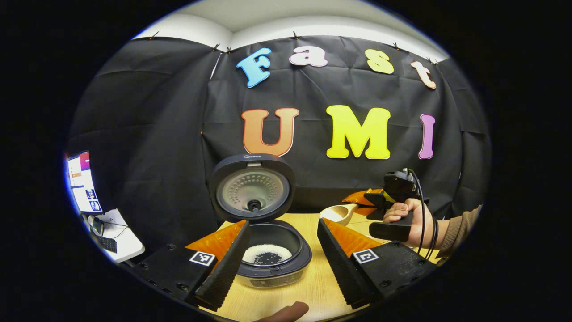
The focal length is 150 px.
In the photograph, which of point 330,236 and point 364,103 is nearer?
point 330,236

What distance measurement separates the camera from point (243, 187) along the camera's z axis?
321 mm

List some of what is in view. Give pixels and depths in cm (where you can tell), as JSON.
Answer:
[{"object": "rice cooker", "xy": [273, 268], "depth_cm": 20.6}, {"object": "white side desk", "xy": [120, 236]}, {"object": "wooden spoon", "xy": [339, 212]}, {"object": "monitor", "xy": [82, 180]}]

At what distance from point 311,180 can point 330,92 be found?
0.500m

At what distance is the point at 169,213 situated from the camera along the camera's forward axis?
56.9cm

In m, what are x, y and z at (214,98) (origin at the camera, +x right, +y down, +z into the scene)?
(-0.432, -0.453, 0.705)

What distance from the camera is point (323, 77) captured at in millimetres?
579

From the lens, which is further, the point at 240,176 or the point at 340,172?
the point at 340,172

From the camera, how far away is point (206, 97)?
2.300 ft

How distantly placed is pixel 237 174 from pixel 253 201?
11.1cm

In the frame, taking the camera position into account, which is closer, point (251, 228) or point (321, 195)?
point (251, 228)

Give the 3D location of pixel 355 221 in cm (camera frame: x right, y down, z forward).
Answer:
(33.8, 31.2, 56.2)

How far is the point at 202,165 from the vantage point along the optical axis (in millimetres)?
751

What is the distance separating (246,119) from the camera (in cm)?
70.9

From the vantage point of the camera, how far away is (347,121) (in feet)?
1.918

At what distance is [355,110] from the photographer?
561 mm

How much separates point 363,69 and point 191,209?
1.332 meters

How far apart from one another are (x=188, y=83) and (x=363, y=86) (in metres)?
0.982
